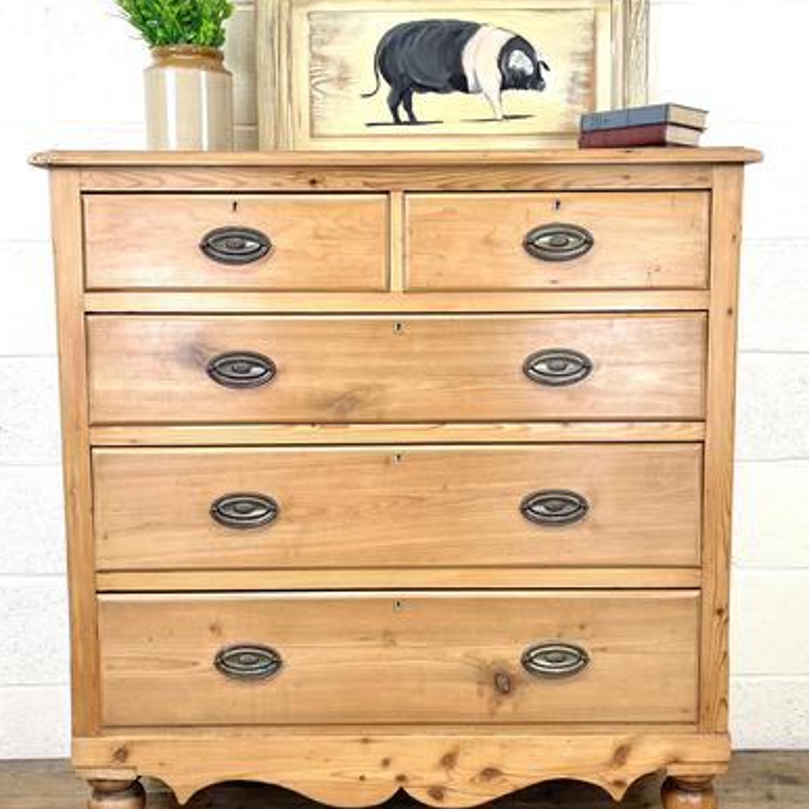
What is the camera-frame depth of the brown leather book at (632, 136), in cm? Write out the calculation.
Edges: (579, 138), (701, 135)
Physical size across the line of sight ≈ 20.9 cm
Size in the image = √((701 − 579)² + (138 − 135)²) = 122 px
Focal length ≈ 1020 px
Depth = focal length × physical size ÷ size in the image = 1020 × 20.9 ÷ 122 = 174.7 cm
